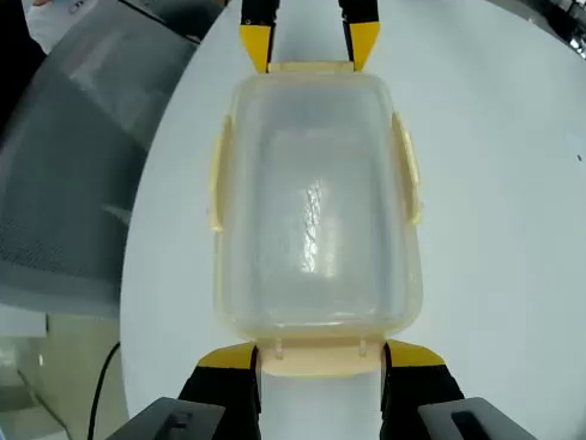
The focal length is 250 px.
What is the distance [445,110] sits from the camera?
22.2cm

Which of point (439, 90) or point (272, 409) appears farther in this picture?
point (439, 90)

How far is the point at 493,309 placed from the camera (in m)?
0.163

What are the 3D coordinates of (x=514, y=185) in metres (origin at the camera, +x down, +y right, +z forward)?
(-0.039, 0.231, 0.190)

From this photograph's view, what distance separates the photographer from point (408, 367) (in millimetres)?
76

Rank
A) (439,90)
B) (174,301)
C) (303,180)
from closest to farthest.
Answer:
(303,180), (174,301), (439,90)

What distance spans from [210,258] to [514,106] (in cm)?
41.0

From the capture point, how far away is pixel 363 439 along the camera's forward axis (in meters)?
0.149

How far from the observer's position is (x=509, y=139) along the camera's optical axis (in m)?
0.204

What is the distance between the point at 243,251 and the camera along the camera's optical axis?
175 millimetres

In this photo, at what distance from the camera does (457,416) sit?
0.042 metres

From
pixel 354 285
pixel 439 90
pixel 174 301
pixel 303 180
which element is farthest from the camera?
pixel 439 90

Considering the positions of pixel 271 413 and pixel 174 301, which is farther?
pixel 174 301

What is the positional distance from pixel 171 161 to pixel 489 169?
1.087 ft

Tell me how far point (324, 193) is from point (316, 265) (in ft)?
0.167

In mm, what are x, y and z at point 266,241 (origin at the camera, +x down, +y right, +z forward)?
(15, -18, 175)

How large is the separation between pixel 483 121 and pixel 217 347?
35.8cm

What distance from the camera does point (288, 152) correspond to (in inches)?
7.42

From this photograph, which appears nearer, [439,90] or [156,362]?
[156,362]

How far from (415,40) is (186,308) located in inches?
16.84

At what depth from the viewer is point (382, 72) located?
9.63 inches

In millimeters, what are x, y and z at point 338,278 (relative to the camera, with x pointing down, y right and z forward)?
(39, 29, 161)

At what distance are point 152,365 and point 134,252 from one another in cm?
11.4
